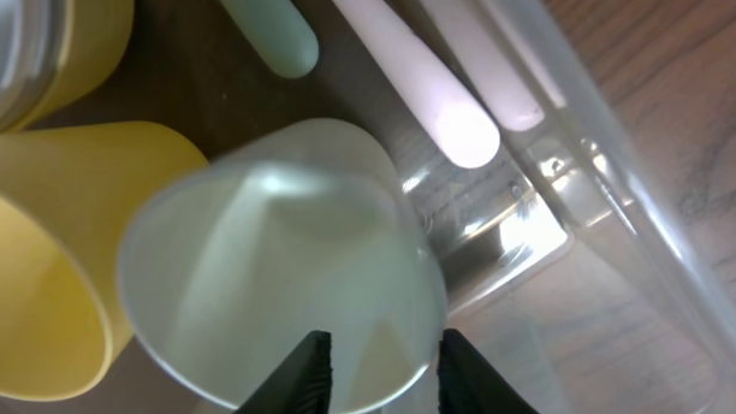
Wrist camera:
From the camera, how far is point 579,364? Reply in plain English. Point 579,364 has a depth from the camera of 193 millimetres.
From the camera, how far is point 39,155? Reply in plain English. Point 39,155 has a depth from the camera of 103 millimetres.
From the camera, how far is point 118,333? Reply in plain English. Point 118,333 has a depth from the camera of 98 millimetres.
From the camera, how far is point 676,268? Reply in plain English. Point 676,268 has a depth from the camera of 168 millimetres.
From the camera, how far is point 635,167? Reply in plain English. Point 635,167 has a depth from the camera of 155 millimetres.
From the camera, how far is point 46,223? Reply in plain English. Point 46,223 has a depth from the camera of 88 millimetres.
